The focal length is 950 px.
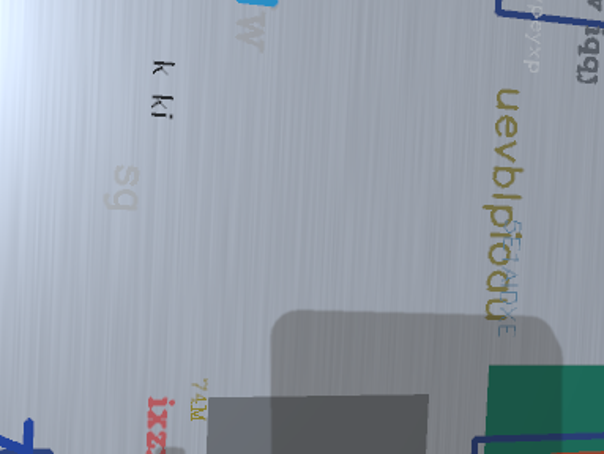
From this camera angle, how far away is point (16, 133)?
0.21 metres

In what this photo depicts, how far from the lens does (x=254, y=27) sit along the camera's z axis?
221 millimetres

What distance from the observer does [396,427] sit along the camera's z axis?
0.765 feet

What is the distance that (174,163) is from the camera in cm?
21.7

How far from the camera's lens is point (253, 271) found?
0.22 meters

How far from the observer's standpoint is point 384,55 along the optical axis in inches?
9.00

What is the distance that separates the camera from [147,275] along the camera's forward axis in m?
0.22

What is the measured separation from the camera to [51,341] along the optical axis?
0.697ft

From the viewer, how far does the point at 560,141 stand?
24.1cm
